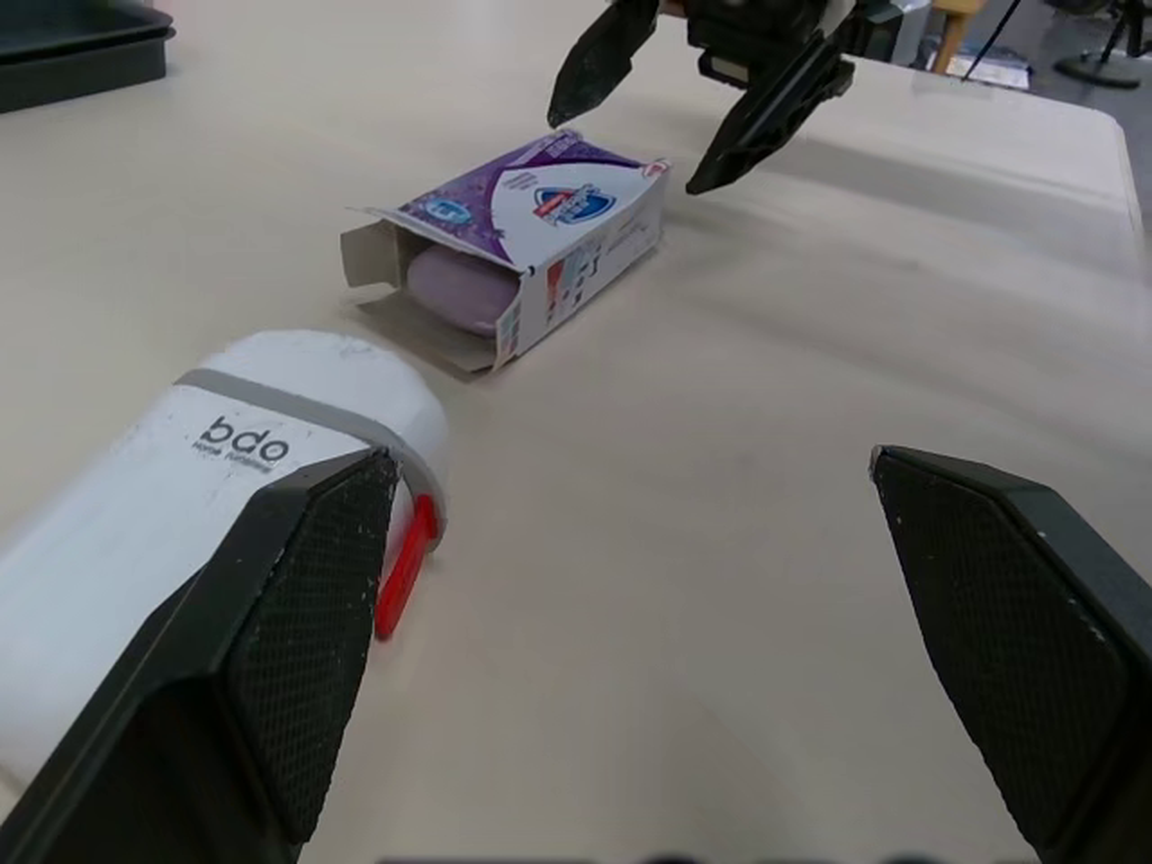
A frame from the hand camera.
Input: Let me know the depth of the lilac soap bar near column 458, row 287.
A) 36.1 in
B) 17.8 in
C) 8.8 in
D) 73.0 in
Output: C)
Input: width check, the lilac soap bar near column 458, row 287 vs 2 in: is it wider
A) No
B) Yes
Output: A)
